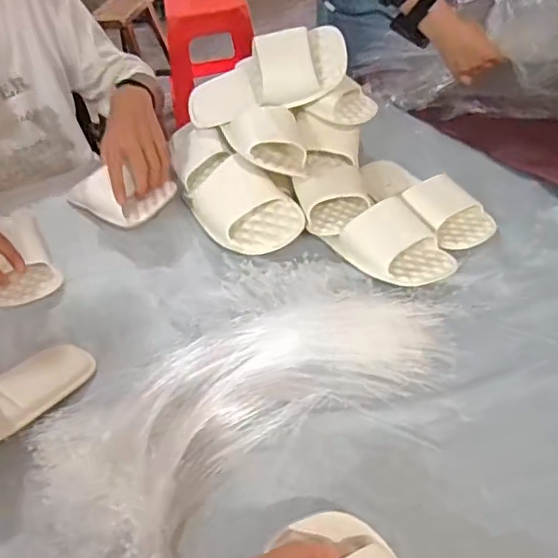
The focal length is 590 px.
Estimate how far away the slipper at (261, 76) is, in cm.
82.1
